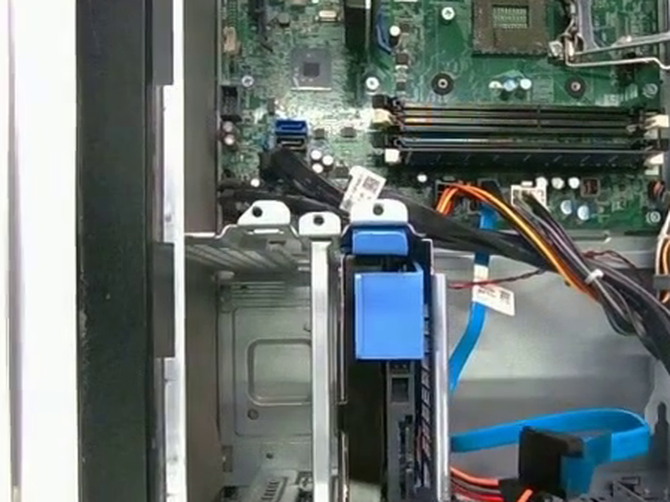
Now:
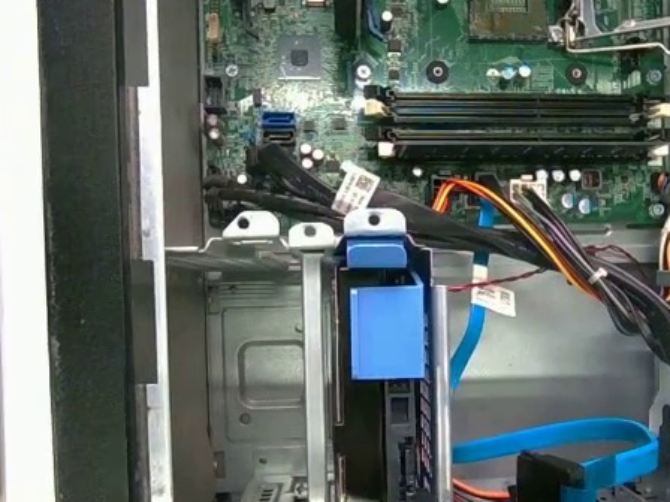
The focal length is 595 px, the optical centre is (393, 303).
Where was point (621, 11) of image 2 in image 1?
[618, 28]
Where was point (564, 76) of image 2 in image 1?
[563, 89]
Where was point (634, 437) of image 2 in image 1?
[629, 423]
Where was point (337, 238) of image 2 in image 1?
[343, 227]
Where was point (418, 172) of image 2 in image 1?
[422, 178]
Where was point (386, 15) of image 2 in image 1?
[394, 30]
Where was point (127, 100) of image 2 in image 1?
[154, 97]
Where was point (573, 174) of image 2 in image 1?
[572, 181]
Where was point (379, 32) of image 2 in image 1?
[387, 45]
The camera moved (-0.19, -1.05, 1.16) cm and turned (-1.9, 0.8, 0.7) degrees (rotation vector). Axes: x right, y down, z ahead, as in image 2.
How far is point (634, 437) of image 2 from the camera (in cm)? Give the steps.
In image 1: (629, 423)
Lens distortion: small
Corrected for the turn = (629, 423) rotated by (1.9, -0.8, -0.7) degrees = (619, 399)
Parallax in y = 399 - 437 = -38 px
Pixels from centre = 399 - 303 = 96 px
Depth = (focal length · move down - pixels from centre · move ahead) / parallax = (595 · (-1.05) - 96 · 1.16) / (-38) = (-624.75 - 111.36) / (-38) = -736.11 / (-38) = 19.4 cm
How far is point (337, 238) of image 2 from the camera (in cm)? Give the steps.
In image 1: (343, 227)
Lens distortion: small
Corrected for the turn = (343, 227) rotated by (1.9, -0.8, -0.7) degrees = (333, 207)
Parallax in y = 207 - 238 = -31 px
Pixels from centre = 207 - 303 = -96 px
Depth = (focal length · move down - pixels from centre · move ahead) / parallax = (595 · (-1.05) - (-96) · 1.16) / (-31) = (-624.75 - (-111.36)) / (-31) = -513.39 / (-31) = 16.6 cm
